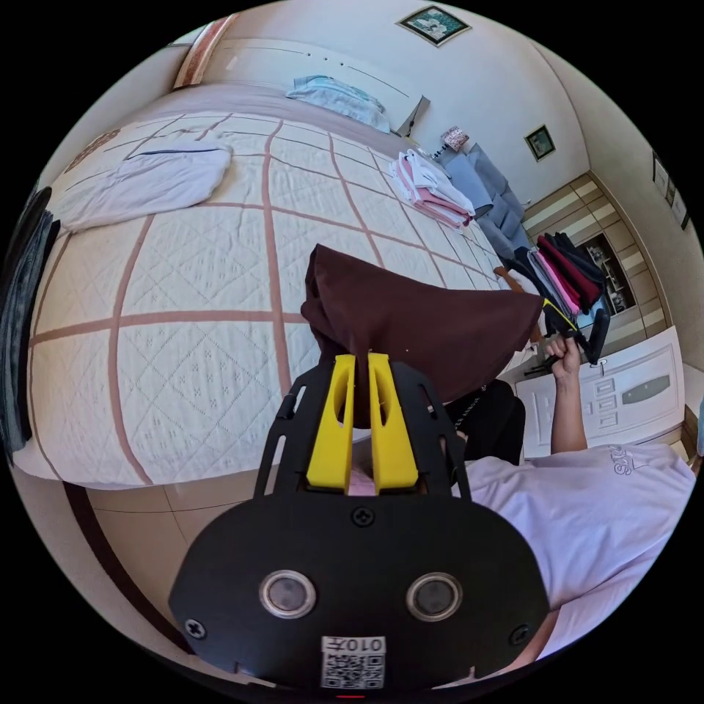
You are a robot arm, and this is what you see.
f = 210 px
Input: How far does the camera sit from pixel <517, 277>? Measure in meters. Leave out the unit.
Output: 0.688
Input: Is pixel <233, 238> less than 0.17 m from the camera? (Y/N)
Output: N.
Input: Determine the distance from pixel <233, 238> to pixel <517, 277>. Measure in meters. Leave out the unit.
Output: 1.011
Input: How far off is pixel <426, 262> from whoever took this picture? Measure in meters. Leave out the unit.
Output: 0.436
Input: depth of pixel <213, 380>
Measure in meters. Leave out the unit.
Output: 0.183
Input: How far are pixel <267, 290> and pixel <297, 476> from each other? Measure in meters. Leave out the unit.
Output: 0.227
Input: At what distance from the camera does pixel <267, 290> appear? Measure in meters. Leave out the unit.
Output: 0.231
